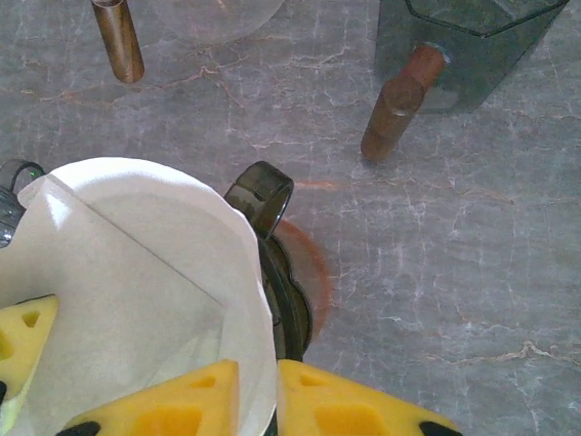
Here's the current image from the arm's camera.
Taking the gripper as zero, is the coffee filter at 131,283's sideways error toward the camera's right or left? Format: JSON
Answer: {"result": "left"}
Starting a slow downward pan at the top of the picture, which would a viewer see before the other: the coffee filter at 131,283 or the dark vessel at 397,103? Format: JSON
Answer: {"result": "the dark vessel"}
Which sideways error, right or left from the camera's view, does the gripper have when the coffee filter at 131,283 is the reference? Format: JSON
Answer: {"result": "right"}
